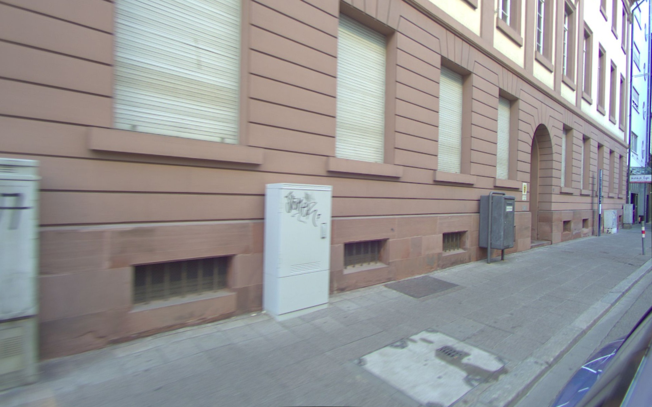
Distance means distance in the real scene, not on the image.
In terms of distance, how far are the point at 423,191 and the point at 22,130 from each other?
550 centimetres

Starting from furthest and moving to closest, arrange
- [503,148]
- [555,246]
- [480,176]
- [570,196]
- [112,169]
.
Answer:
[570,196], [555,246], [503,148], [480,176], [112,169]

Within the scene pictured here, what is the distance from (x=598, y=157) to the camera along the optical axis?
14.9m

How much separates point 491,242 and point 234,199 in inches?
233

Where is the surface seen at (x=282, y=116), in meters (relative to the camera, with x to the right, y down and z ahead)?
(-0.49, -0.98, 4.14)

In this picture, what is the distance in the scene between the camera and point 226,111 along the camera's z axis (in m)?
3.94

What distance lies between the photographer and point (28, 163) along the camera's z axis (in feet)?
7.68

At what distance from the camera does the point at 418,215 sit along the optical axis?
236 inches

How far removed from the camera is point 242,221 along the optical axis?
3802 mm

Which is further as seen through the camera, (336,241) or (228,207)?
(336,241)

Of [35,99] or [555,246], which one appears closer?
[35,99]

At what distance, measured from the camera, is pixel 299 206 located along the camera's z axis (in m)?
3.86

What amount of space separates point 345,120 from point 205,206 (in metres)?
2.59

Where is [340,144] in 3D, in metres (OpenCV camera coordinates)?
(0.29, -0.80, 5.11)

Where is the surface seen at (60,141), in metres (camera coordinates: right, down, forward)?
(-2.14, -0.46, 2.76)

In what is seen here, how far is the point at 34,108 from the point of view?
2.66 metres

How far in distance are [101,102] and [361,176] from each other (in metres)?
3.36

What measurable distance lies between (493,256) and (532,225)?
15.6 ft

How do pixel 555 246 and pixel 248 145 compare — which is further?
pixel 555 246

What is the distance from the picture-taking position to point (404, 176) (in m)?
5.78

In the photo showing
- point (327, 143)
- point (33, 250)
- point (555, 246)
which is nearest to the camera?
point (33, 250)

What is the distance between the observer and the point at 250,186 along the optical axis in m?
3.89

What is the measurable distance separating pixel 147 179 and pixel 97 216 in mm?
517
